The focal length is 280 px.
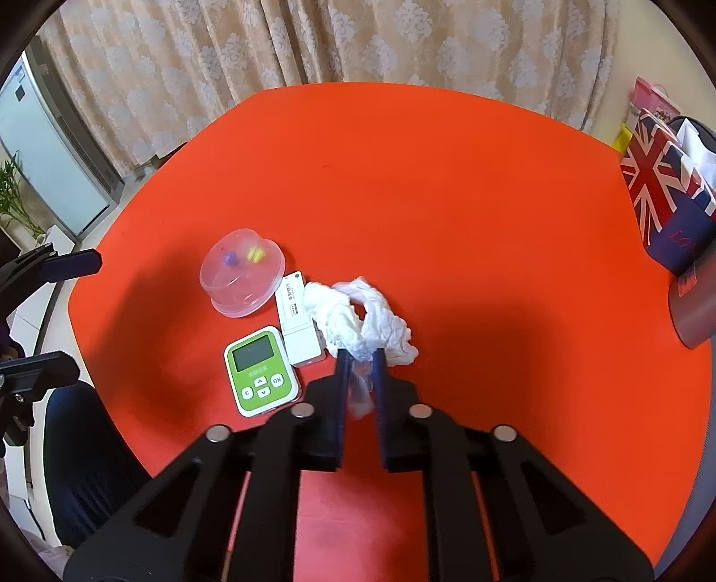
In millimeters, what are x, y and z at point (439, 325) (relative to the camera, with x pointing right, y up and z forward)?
(45, -20, 149)

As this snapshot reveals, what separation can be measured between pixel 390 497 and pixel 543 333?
0.125 metres

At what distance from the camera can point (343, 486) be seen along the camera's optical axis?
0.370ft

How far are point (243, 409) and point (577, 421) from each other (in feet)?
0.624

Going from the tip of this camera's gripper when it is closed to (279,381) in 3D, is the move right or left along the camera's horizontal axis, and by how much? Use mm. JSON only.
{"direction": "left", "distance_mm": 44}

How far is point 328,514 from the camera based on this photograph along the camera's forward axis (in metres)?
0.106

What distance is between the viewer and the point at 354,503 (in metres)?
0.107

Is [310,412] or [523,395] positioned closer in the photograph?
[310,412]

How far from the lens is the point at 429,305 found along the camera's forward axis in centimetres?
15.6

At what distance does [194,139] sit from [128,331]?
1.107 ft

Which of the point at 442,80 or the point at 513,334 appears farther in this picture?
the point at 442,80

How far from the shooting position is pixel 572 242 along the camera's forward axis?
161mm

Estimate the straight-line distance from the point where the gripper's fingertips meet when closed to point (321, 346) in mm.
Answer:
26

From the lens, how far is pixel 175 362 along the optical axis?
0.521 ft

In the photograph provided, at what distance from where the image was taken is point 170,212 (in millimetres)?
249

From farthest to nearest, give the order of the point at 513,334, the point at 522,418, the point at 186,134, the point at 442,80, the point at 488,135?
the point at 186,134 > the point at 442,80 > the point at 488,135 > the point at 513,334 > the point at 522,418

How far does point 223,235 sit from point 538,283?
0.243 meters

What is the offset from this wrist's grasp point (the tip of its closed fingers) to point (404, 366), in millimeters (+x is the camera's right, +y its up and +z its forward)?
(24, -4, 12)

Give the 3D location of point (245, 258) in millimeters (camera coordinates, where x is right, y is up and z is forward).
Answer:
(-66, 19, 151)

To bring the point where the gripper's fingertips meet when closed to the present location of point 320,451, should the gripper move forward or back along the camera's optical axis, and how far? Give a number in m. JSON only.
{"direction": "back", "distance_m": 0.063}

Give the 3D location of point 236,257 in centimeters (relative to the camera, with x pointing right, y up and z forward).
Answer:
(-7.3, 2.0, 15.2)

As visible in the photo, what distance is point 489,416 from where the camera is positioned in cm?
12.0

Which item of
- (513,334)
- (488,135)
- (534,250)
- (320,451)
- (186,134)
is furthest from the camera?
(186,134)

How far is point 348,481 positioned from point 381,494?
0.018 m

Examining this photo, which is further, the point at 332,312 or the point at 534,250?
the point at 534,250

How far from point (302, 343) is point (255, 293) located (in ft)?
0.145

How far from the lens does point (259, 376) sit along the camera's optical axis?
5.55 inches
